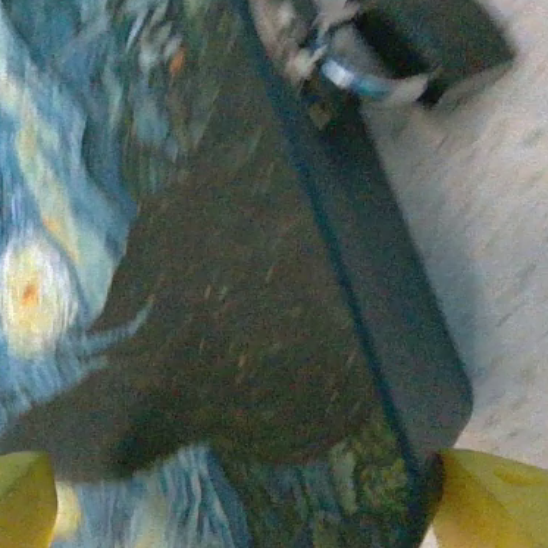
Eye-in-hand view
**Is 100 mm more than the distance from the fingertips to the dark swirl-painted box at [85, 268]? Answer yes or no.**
Yes

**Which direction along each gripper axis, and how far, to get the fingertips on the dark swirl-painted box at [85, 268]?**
Left 28 mm, up 26 mm and forward 25 mm

